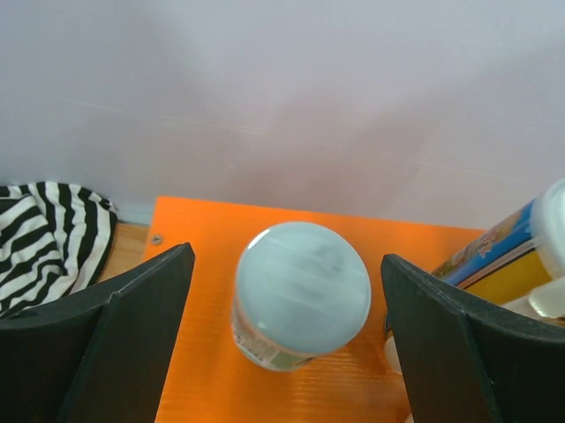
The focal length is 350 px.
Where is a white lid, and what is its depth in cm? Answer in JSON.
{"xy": [303, 285], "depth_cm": 16.4}
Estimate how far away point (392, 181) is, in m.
0.535
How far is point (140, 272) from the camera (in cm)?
10.8
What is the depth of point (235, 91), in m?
0.409
